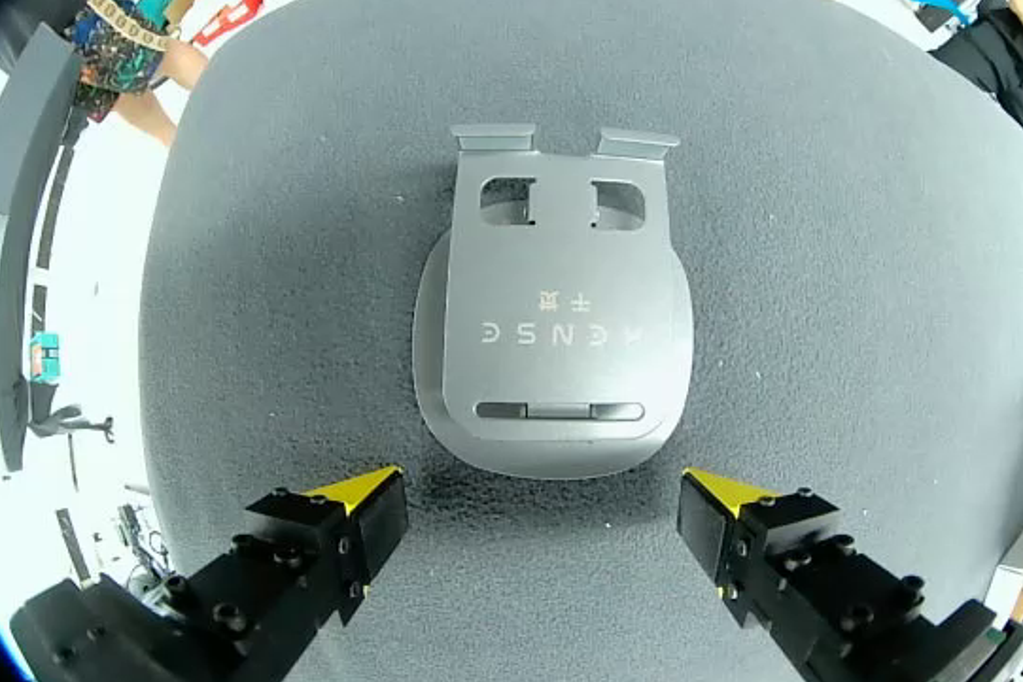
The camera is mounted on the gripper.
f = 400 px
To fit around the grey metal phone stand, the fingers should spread 8.4 centimetres.
